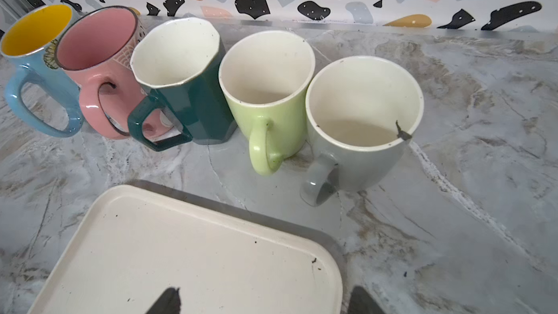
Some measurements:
If this photo were placed immediately to the left of another photo, would the white mug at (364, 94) be closer to the join than to this photo's outer edge? yes
Sweeping upward from the bottom border of the picture, would the white mug be reached before the grey handle? no
